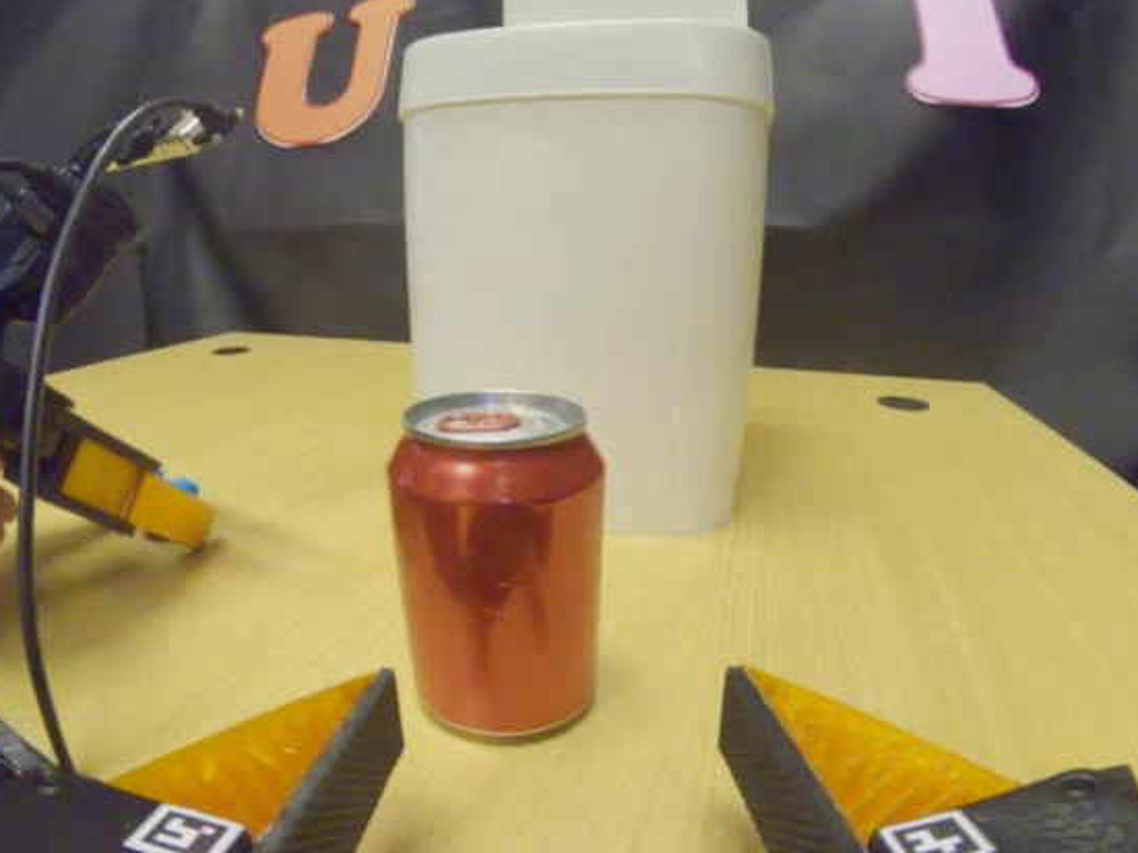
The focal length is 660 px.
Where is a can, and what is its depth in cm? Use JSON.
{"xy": [496, 463], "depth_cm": 17.3}
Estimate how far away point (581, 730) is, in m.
0.197
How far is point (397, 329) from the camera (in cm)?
95.1
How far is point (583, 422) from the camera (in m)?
0.187
